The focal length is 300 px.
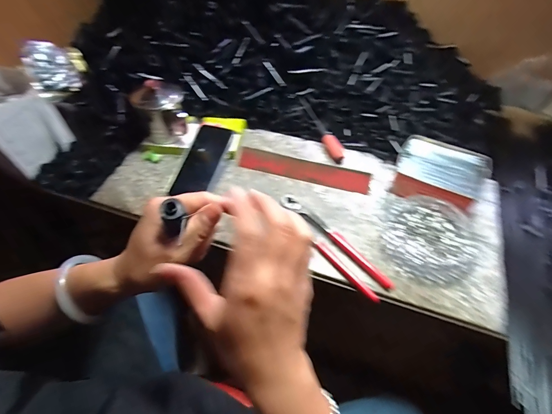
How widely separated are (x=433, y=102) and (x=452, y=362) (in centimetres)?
66.5

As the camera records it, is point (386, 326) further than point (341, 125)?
Yes

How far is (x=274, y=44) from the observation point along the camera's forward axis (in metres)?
0.62

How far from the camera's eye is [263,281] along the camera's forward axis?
209 millimetres

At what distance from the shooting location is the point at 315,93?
612 mm

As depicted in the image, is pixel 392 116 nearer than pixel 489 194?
No

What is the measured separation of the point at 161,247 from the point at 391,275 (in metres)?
0.32

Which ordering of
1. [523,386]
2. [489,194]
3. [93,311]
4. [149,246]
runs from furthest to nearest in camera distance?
[489,194]
[523,386]
[93,311]
[149,246]

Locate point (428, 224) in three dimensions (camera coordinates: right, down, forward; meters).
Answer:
(0.228, 0.026, 0.457)

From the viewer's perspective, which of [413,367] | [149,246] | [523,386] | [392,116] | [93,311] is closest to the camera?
[149,246]

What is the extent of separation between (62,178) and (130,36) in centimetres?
31.1

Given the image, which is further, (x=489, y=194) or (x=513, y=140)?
(x=513, y=140)

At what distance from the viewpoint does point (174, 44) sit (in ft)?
2.06

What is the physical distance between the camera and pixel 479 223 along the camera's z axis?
462 mm

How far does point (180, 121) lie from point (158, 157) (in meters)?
0.08

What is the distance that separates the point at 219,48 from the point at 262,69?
10.8 cm

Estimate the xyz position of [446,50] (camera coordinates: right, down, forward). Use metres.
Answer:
(0.394, -0.360, 0.704)

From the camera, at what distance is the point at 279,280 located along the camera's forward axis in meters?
0.22

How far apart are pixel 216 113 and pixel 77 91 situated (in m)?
0.29

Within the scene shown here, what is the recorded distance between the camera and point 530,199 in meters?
0.49

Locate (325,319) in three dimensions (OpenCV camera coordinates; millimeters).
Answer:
(157, 354, 961)

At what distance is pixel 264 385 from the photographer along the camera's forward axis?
0.694ft

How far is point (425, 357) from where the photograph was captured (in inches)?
32.92
